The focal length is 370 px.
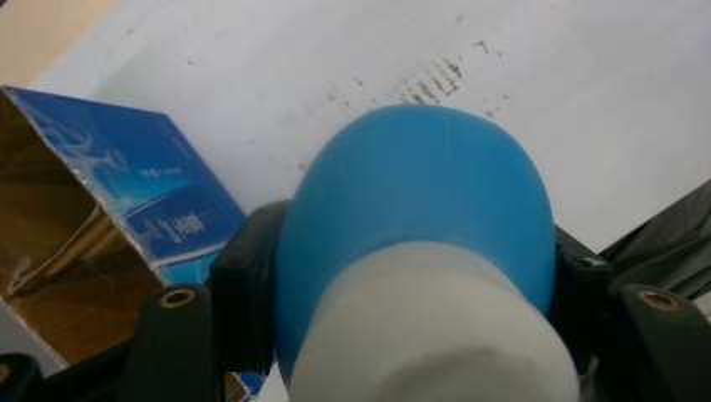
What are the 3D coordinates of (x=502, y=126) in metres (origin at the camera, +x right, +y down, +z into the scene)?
(0.146, -0.075, 0.362)

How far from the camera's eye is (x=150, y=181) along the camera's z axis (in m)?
0.275

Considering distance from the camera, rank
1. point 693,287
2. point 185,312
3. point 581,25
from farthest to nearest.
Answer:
point 693,287 → point 581,25 → point 185,312

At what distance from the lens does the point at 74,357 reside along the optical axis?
24.9cm

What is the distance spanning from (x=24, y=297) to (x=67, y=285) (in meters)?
0.029

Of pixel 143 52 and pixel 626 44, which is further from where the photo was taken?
pixel 143 52

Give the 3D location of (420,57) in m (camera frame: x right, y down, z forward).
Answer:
(0.063, -0.141, 0.356)

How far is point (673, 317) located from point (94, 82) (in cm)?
47.9

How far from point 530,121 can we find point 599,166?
0.084m

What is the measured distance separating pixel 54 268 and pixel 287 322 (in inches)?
11.12

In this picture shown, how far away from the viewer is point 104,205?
22.0 centimetres

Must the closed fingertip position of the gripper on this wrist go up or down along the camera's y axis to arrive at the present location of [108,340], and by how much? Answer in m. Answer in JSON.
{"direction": "down", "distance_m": 0.099}

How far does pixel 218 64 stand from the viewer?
1.210 feet

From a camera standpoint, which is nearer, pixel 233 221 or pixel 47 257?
pixel 47 257

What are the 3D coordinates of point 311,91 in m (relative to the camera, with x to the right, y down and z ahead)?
(-0.045, -0.111, 0.367)

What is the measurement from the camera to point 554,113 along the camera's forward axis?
35.7 centimetres

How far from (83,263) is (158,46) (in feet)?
0.737

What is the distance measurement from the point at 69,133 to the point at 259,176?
0.171 metres

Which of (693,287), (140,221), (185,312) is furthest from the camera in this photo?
(693,287)

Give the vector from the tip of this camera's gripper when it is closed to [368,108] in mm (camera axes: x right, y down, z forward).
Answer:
(3, -101, 252)

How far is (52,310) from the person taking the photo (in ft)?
0.841

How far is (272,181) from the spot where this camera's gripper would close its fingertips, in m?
0.287

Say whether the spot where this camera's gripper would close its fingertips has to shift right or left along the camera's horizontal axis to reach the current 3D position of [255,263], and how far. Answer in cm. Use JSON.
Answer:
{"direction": "left", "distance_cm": 3.1}

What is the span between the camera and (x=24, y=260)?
260 mm

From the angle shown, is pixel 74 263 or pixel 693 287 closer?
pixel 74 263

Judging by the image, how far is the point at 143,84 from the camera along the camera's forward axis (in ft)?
1.234

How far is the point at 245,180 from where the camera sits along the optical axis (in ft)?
1.258
